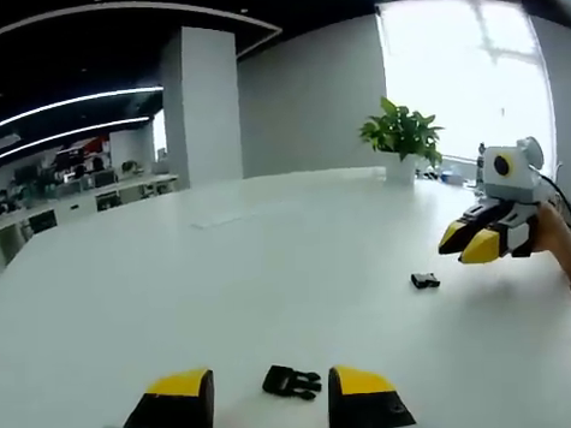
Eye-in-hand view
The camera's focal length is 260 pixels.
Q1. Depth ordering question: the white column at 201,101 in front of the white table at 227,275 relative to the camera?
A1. No

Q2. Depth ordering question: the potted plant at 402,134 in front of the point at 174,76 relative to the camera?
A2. Yes

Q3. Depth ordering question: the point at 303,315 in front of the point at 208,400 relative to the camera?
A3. No

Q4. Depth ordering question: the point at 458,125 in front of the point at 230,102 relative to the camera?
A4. Yes

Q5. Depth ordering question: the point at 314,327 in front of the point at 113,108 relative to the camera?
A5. Yes

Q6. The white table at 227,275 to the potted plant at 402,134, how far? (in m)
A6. 0.96 m

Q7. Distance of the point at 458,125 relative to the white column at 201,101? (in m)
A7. 2.67 m

